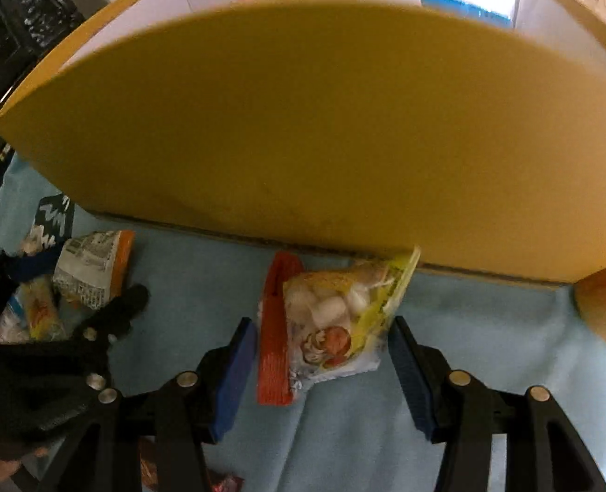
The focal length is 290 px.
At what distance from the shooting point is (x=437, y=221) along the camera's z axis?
8.7 centimetres

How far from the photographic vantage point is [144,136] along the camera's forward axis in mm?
75

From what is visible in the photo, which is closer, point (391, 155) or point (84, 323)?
point (391, 155)

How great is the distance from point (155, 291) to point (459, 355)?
0.537 feet

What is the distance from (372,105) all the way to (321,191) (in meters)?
0.039

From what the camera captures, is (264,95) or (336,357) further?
(336,357)

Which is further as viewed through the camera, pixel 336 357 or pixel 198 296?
pixel 198 296

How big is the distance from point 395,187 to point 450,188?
0.051 feet

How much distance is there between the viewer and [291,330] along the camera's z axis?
102 mm

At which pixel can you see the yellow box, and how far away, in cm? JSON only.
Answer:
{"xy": [328, 133], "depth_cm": 6.2}

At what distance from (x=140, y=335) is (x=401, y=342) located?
0.137 m

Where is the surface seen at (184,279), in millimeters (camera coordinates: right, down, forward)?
(-66, 18, 148)

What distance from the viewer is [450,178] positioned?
0.214ft

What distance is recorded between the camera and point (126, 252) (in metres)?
0.143

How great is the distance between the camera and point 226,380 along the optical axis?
0.259ft

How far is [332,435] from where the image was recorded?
108 millimetres

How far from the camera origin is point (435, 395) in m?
0.067

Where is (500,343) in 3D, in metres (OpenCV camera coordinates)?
(0.095, 0.048, 0.109)
